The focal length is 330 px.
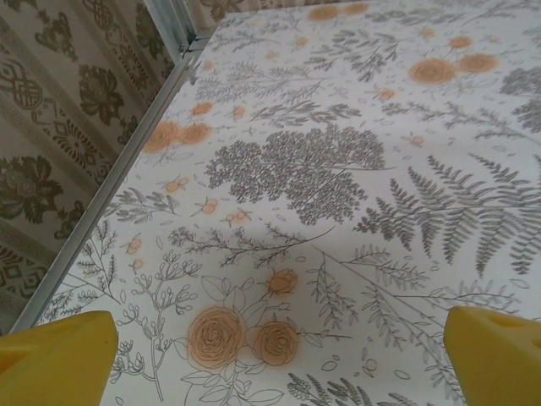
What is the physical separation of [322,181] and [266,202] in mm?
49

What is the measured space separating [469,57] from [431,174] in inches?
6.11

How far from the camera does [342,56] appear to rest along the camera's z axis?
36.3 centimetres

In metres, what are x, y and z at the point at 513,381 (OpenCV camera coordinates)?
(0.052, 0.038, 0.070)

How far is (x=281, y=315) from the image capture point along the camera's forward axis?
0.700ft

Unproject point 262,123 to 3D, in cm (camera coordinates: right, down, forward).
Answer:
(-1.1, -7.9, 32.5)

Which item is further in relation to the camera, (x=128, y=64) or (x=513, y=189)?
(x=128, y=64)

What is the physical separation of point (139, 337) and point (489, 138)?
30.2 cm

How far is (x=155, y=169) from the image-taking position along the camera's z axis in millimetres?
319

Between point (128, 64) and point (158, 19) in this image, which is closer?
point (128, 64)

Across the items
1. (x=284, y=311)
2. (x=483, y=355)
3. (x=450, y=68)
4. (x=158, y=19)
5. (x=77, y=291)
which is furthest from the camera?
(x=158, y=19)

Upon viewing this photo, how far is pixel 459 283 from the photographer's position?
0.201m

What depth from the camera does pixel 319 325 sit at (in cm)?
20.5

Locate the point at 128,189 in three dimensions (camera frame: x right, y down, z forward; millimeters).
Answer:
(-137, -14, 310)

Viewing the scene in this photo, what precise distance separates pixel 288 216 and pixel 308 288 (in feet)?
0.196

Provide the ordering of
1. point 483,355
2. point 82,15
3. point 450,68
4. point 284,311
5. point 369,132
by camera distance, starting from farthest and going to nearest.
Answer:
point 82,15 → point 450,68 → point 369,132 → point 284,311 → point 483,355

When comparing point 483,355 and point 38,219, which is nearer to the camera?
point 483,355

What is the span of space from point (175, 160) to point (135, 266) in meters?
0.111

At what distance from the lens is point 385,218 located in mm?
238

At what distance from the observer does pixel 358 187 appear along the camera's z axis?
25.8 centimetres

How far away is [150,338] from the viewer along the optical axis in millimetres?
222

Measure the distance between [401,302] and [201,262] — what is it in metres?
0.142

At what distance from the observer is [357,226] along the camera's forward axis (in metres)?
0.239
